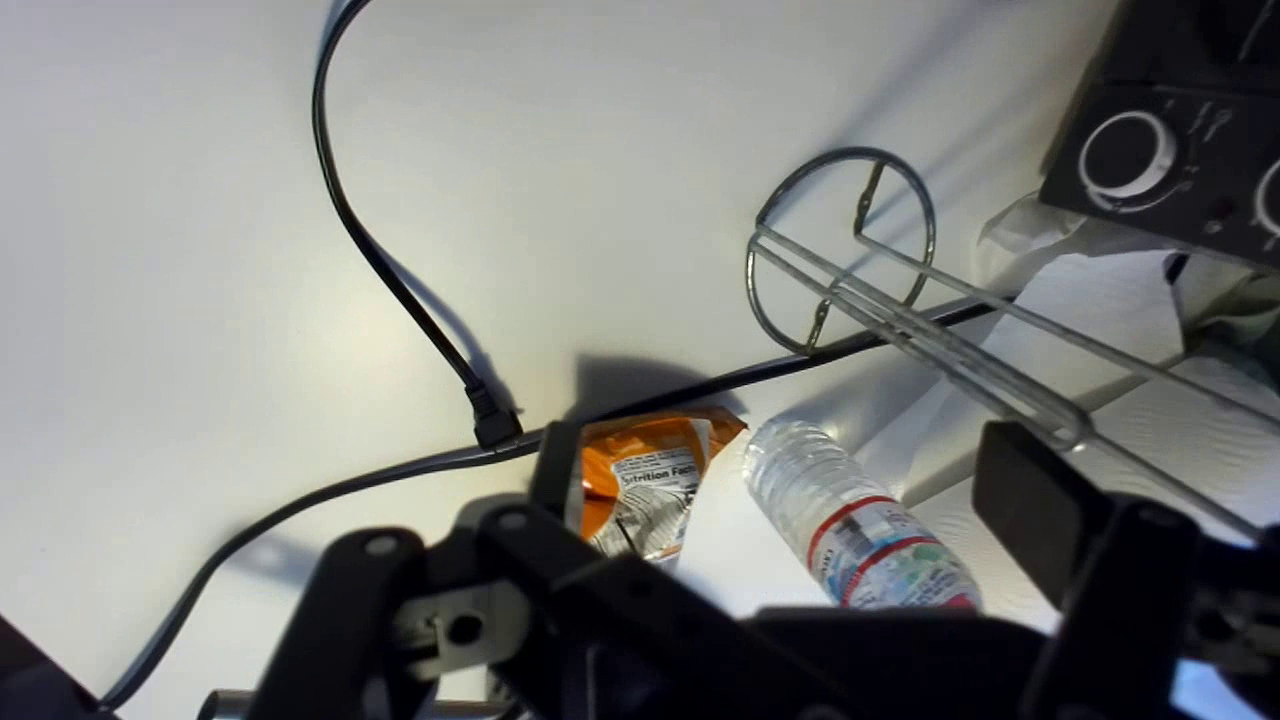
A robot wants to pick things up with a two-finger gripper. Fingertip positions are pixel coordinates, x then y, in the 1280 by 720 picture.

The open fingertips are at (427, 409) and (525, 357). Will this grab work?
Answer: Yes

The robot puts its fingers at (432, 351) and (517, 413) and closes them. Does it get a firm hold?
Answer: No

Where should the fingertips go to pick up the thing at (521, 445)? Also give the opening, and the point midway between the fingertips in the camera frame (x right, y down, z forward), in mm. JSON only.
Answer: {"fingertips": [[446, 391], [509, 371]], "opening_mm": 35, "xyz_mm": [-90, 10, 394]}

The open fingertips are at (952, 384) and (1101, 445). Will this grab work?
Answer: Yes

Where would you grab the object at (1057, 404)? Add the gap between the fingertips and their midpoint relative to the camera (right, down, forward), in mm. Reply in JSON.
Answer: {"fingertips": [[1002, 437], [1056, 352]], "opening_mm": 34, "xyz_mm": [133, 11, 254]}

